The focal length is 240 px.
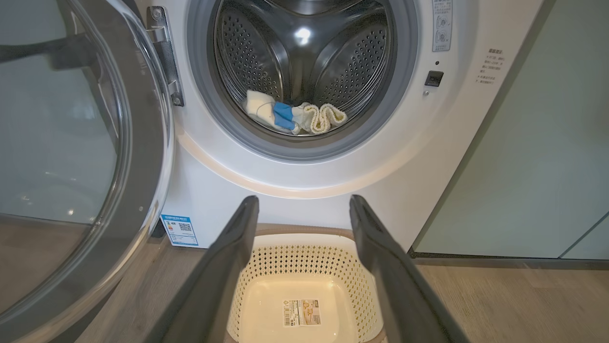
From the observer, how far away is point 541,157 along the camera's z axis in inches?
15.65

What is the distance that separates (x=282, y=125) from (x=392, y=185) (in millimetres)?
241

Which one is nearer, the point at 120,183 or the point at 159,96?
the point at 159,96

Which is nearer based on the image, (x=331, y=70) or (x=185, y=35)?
(x=185, y=35)

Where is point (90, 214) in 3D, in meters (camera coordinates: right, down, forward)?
(-0.242, 0.048, 0.259)

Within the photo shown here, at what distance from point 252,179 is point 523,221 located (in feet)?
1.936

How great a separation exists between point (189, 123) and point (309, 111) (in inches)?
8.58

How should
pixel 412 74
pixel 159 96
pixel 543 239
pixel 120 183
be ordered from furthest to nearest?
1. pixel 543 239
2. pixel 412 74
3. pixel 120 183
4. pixel 159 96

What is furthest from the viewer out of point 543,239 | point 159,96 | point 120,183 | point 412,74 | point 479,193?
point 543,239

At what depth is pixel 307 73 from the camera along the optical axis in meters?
0.641

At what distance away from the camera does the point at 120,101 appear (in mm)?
246

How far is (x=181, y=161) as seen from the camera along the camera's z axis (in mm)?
430

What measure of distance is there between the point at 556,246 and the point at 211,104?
0.852 metres

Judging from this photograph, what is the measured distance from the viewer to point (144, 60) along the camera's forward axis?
0.635 feet

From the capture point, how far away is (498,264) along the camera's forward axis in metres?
0.659

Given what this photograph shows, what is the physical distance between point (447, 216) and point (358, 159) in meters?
0.237

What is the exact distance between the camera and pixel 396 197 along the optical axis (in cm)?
46.3

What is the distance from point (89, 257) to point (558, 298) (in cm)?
98.7

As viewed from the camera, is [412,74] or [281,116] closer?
[412,74]

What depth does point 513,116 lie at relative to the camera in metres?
0.353

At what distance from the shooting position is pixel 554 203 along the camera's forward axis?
46.7 cm

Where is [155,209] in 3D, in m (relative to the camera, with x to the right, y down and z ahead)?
(-0.164, 0.042, 0.258)

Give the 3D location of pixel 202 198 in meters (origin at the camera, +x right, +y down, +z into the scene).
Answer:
(-0.211, 0.057, 0.489)
